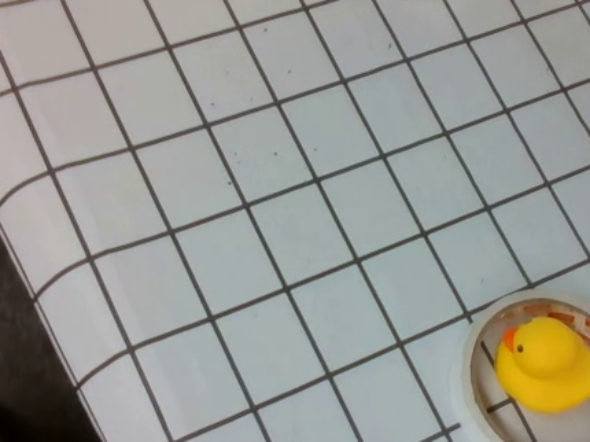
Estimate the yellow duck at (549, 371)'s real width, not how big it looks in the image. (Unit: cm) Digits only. 4.9
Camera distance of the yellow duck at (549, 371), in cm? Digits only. 38.7
